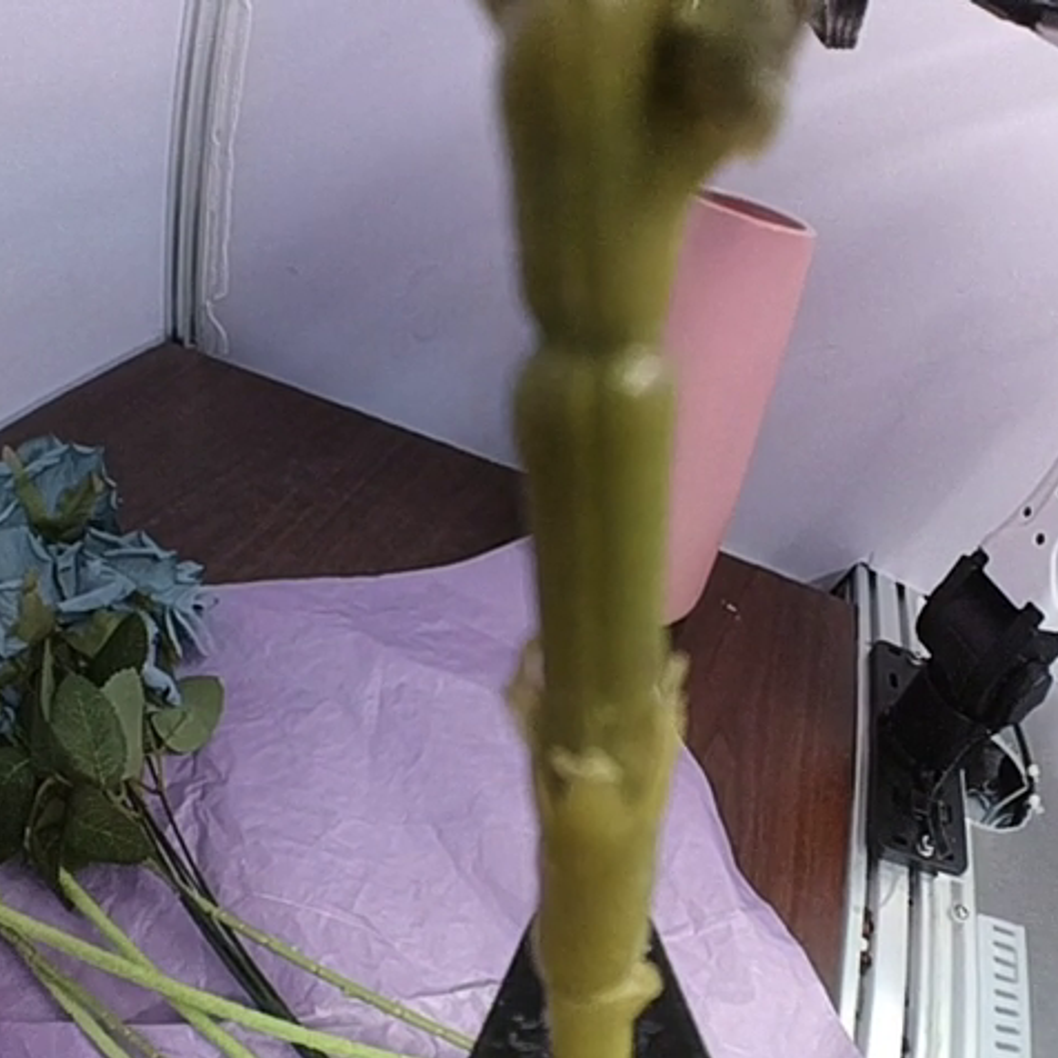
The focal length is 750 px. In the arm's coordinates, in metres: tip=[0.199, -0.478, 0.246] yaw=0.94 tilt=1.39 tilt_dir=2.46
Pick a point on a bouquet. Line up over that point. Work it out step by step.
Bouquet: at (21, 690)
Spot straight below the gripper: below the image
Gap right in the image: about -0.226 m
Gap up in the image: about 0.140 m
Image right, in the arm's axes = (cos(yaw), sin(yaw)) = (cos(0.94), sin(0.94)) = (0.590, 0.808)
Image up, in the arm's axes = (-sin(yaw), cos(yaw)) = (-0.808, 0.590)
Move = gap right * image right + gap up * image up = -0.226 * (0.590, 0.808) + 0.140 * (-0.808, 0.590) = (-0.246, -0.100) m
New position = tip + move = (0.199, -0.478) + (-0.246, -0.100) = (-0.047, -0.578) m
Distance to move = sqrt((-0.246)^2 + (-0.100)^2) = 0.266 m
Already lined up (within 0.02 m)? 0.266 >= 0.02, so no
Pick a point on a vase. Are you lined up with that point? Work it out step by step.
Vase: at (743, 267)
Spot straight below the gripper: below the image
Gap right in the image: about 0.074 m
Gap up in the image: about 0.329 m
Image right, in the arm's axes = (cos(yaw), sin(yaw)) = (cos(0.94), sin(0.94)) = (0.590, 0.808)
Image up, in the arm's axes = (-sin(yaw), cos(yaw)) = (-0.808, 0.590)
Move = gap right * image right + gap up * image up = 0.074 * (0.590, 0.808) + 0.329 * (-0.808, 0.590) = (-0.222, 0.254) m
New position = tip + move = (0.199, -0.478) + (-0.222, 0.254) = (-0.023, -0.224) m
Distance to move = sqrt((-0.222)^2 + 0.254^2) = 0.337 m
Lined up (within 0.02 m)? 0.337 >= 0.02, so no
